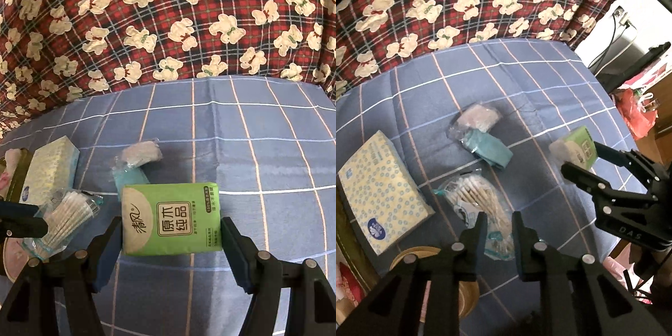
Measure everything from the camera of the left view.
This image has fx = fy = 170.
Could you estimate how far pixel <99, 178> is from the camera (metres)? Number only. 0.265
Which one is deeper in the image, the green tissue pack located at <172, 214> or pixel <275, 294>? green tissue pack located at <172, 214>
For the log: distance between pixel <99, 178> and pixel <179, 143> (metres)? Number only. 0.140
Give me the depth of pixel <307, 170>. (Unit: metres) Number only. 0.199
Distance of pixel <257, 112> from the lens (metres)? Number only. 0.280
